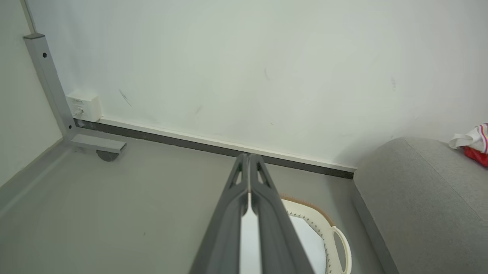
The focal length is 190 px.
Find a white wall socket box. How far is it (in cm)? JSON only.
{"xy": [82, 107], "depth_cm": 63.9}
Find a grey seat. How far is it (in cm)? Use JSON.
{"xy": [427, 198], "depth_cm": 43.4}
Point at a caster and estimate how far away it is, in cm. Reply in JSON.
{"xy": [108, 156], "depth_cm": 63.2}
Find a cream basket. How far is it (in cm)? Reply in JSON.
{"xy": [324, 236], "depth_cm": 48.3}
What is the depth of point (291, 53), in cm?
56.0
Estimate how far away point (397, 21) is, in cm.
49.7
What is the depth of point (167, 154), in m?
0.738
